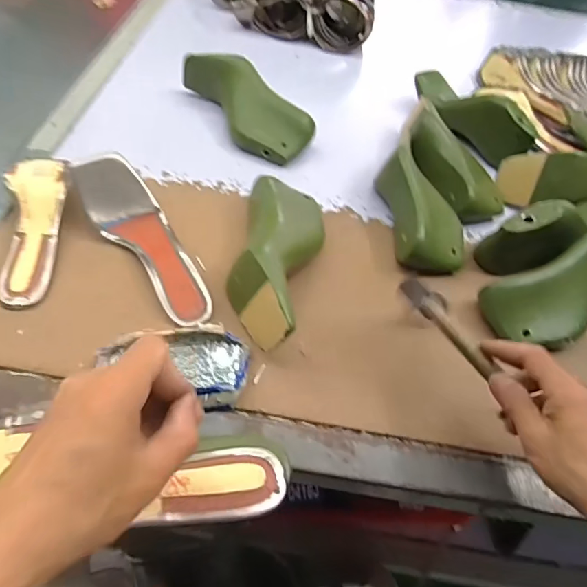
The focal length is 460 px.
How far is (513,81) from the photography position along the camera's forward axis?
82.2cm

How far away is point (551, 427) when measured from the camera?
328 mm

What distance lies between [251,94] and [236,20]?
0.36 meters

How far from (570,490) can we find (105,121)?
674 millimetres

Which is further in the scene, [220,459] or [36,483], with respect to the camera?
[220,459]

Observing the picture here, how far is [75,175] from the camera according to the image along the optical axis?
0.49 meters

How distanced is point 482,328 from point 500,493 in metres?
0.17

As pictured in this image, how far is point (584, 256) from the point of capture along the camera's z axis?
0.51 meters

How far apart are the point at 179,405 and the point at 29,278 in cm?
30.0

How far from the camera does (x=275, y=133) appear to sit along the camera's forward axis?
2.050 ft

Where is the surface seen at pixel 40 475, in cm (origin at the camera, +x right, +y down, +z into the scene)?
(-11.4, 8.1, 20.7)

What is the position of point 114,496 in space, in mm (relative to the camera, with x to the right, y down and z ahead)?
(-84, 94, 216)

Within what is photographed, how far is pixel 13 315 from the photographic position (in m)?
0.44

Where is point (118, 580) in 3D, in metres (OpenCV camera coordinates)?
(-0.215, 0.349, 0.576)

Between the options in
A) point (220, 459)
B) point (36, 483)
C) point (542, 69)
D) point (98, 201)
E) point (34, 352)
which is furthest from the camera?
point (542, 69)

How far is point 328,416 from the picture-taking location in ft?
1.42

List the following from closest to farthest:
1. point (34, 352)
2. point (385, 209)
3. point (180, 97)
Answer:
1. point (34, 352)
2. point (385, 209)
3. point (180, 97)

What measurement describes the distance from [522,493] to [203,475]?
0.922ft

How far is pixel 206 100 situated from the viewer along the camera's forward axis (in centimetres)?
69.3

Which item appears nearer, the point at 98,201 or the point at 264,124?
the point at 98,201

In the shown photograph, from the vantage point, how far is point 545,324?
49.2 centimetres

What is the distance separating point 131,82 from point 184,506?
651mm

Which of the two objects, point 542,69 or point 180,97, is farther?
point 542,69
